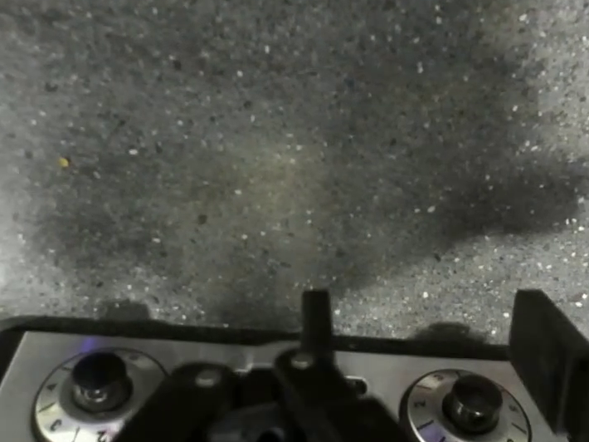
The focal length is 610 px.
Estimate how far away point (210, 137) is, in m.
0.208
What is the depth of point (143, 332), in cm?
27.2
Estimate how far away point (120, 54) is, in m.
0.190
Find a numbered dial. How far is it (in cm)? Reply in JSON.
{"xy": [92, 394], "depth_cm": 21.4}
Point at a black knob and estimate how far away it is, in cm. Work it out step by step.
Position in the image: (472, 402)
Endpoints: (459, 428), (489, 379)
Size in pixels = √((489 − 459)² + (428 − 379)²) = 57 px
Physical size ≈ 2.3 cm
Depth = focal length × physical size / size in pixels = 610 × 2.3 / 57 = 24.6 cm
